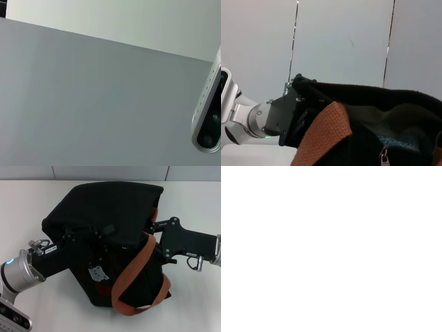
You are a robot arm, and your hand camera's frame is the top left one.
[INFO] depth reading for the spot at (71, 124): 816 millimetres
[INFO] the spot at (72, 145) camera distance: 817 millimetres
[INFO] true distance the spot at (187, 105) to the spot at (72, 145): 210 millimetres
[INFO] the spot at (192, 63) distance from the spot at (139, 7): 1198 millimetres
